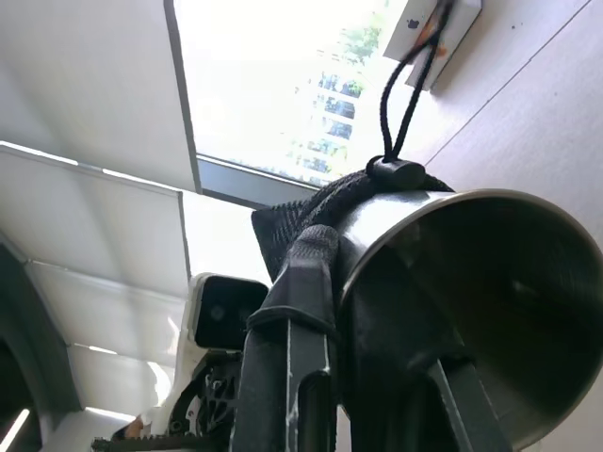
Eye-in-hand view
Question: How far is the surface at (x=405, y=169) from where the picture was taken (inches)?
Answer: 4.1 in or so.

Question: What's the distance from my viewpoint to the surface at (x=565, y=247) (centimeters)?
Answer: It's 7.9 cm away.

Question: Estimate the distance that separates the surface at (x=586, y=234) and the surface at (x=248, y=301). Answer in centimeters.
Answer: It's about 16.6 cm.

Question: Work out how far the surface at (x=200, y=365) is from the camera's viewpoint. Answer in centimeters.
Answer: Close to 19.0 cm.

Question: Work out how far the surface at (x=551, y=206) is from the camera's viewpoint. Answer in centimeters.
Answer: The camera is 7.2 cm from the surface at (x=551, y=206).

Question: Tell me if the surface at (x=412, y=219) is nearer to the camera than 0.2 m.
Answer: yes

